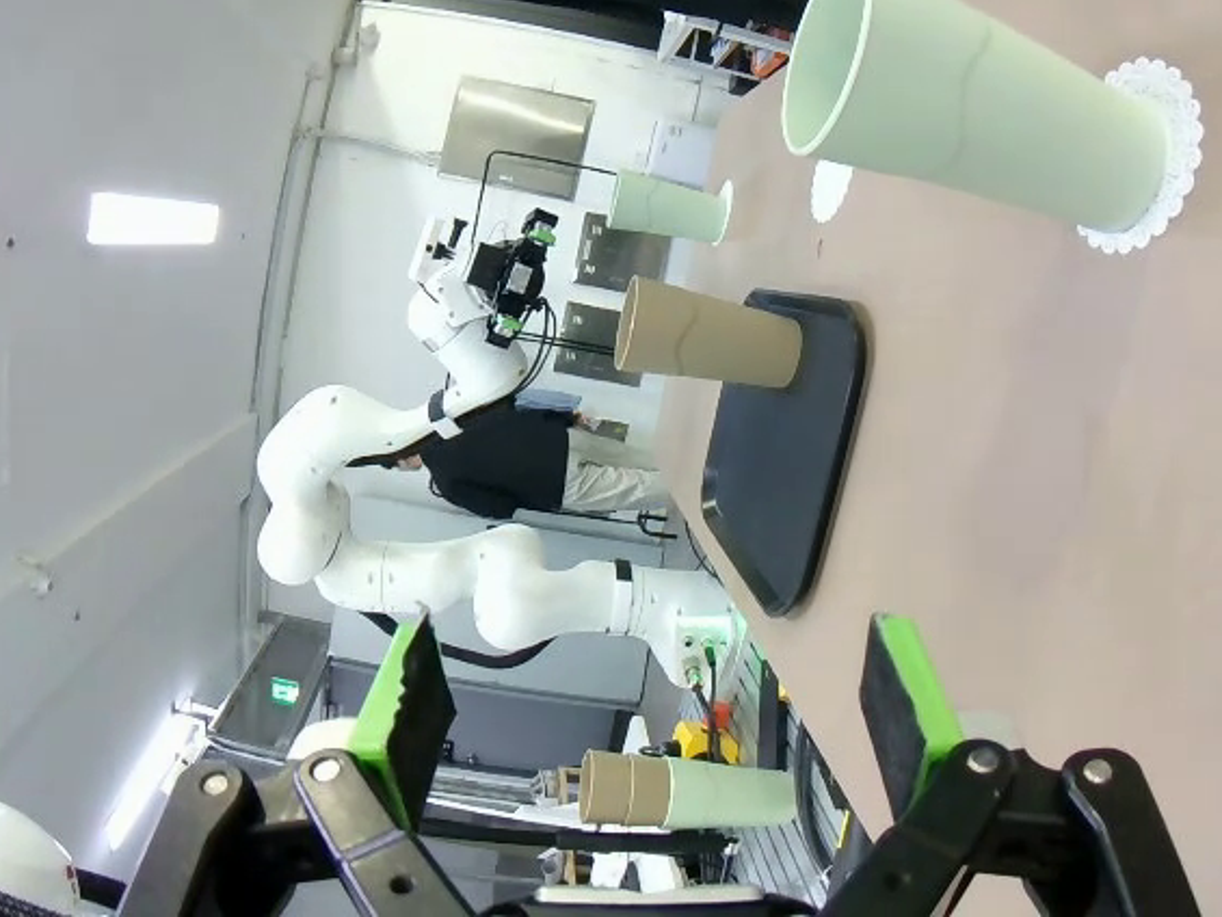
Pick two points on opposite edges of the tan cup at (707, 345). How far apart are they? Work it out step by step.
Physical size ≈ 7.0 cm
Endpoints: (702, 377), (717, 298)
Size in the image = √((717 - 702)² + (377 - 298)²) = 80 px
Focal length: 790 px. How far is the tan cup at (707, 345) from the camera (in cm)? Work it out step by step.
Distance = focal length × physical size / size in the image = 790 × 7.0 / 80 = 69.1 cm
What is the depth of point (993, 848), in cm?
8.6
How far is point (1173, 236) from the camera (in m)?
0.27
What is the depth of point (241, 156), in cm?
317.0
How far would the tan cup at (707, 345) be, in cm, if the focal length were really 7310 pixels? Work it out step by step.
Distance = focal length × physical size / size in the image = 7310 × 7.0 / 80 = 639.6 cm
